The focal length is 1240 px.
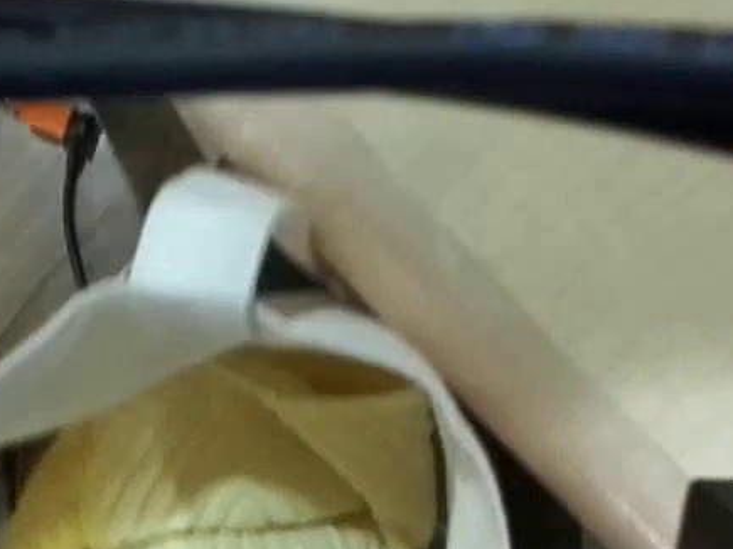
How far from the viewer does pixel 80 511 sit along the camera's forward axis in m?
0.315

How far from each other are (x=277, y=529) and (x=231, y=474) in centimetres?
2.0

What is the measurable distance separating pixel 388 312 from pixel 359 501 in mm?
51

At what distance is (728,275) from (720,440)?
43 mm

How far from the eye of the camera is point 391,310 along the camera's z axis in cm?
34.1

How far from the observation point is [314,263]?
1.114ft

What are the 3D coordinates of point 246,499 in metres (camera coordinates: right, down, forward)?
(-0.031, 0.059, 0.321)

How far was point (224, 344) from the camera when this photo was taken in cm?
31.1

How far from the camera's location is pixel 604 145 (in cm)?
34.5

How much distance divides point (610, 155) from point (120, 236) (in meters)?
0.852

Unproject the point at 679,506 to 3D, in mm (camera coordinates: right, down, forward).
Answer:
(81, 62, 347)

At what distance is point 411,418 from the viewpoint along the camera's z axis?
323mm

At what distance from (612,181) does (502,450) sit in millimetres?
78

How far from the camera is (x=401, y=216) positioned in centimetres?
34.0

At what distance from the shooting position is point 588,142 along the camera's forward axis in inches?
13.58

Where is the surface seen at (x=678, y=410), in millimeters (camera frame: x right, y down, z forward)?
(80, 37, 347)

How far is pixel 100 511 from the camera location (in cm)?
31.5

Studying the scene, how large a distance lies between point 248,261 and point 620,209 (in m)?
0.103
